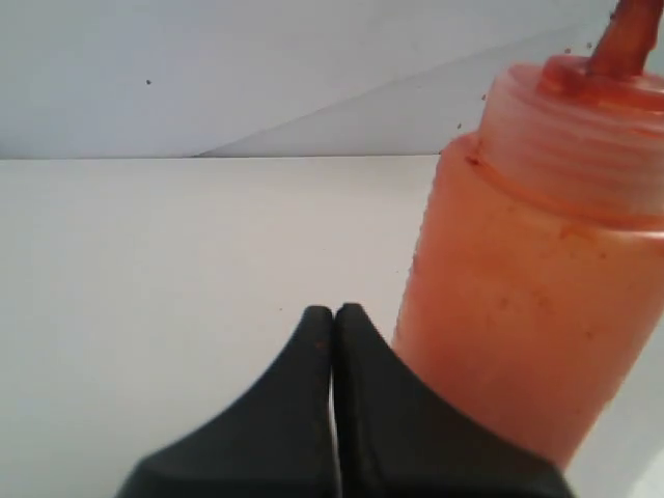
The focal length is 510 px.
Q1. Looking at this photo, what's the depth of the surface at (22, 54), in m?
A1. Around 0.377 m

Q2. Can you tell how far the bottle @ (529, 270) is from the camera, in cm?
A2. Around 13.6 cm

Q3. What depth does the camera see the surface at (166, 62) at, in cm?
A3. Around 41.4 cm

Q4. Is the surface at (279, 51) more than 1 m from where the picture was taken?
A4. No

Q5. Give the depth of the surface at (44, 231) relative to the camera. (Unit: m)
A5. Around 0.335 m

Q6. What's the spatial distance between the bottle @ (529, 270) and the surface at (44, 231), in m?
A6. Around 0.311 m

